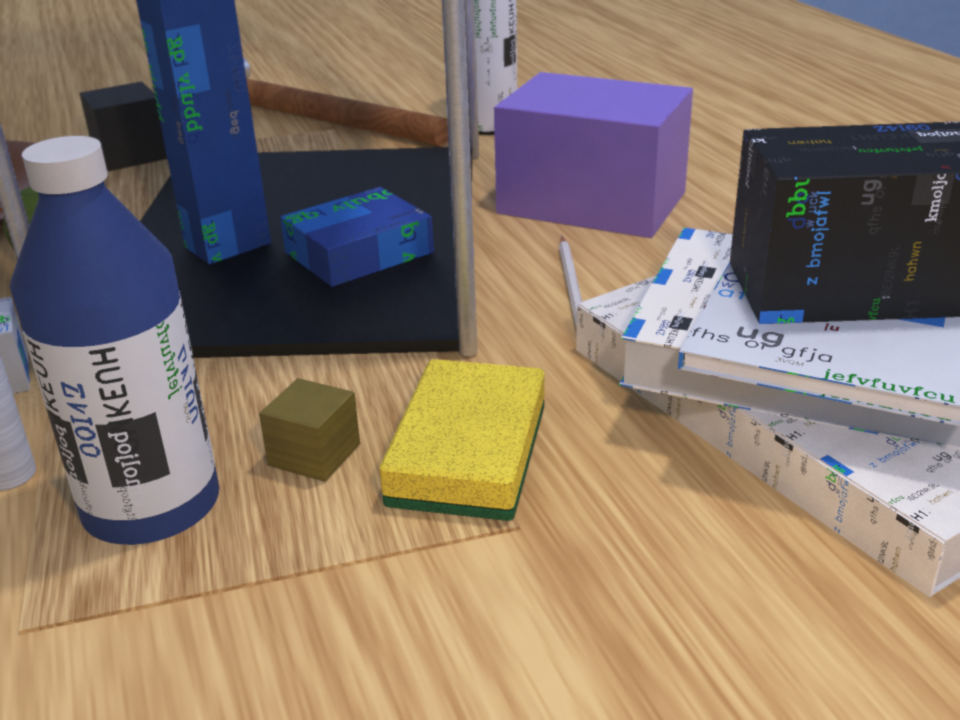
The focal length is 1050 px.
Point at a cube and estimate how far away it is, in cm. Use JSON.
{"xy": [125, 124], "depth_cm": 87.9}
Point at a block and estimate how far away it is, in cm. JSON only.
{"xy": [310, 429], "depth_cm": 50.6}
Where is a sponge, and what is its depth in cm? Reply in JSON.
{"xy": [465, 440], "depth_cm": 50.7}
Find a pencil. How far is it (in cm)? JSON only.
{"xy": [570, 276], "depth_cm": 69.1}
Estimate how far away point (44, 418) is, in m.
0.582
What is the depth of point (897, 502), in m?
0.451
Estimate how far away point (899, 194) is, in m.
0.471
